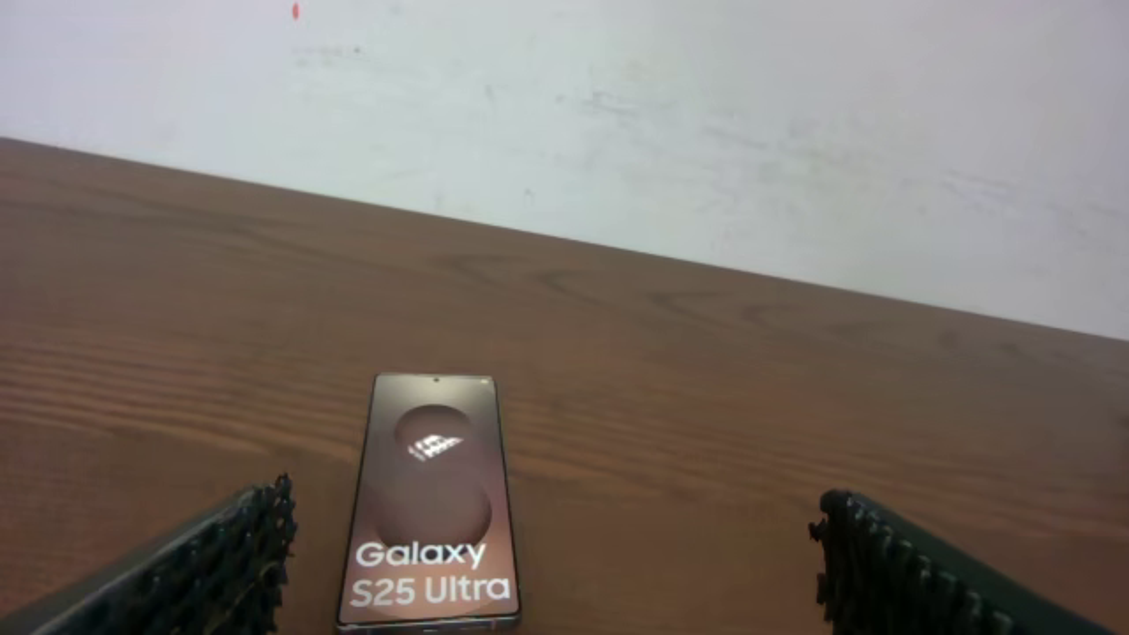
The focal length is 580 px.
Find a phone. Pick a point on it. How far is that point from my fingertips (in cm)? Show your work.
Where the fingertips would meet: pixel (562, 521), depth ≈ 9.5 cm
Phone: pixel (429, 579), depth ≈ 24.8 cm
Forward = object depth - fingertip depth = 24.8 - 9.5 = 15.3 cm
Right of the fingertips ≈ -6.0 cm
Down from the fingertips ≈ 8.0 cm
Distance = √(forward² + right² + down²) = √(15.3² + (-6.0)² + 8.0²) = 18.3 cm
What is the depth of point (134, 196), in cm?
49.2
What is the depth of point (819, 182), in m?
0.622
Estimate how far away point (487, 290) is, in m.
0.492
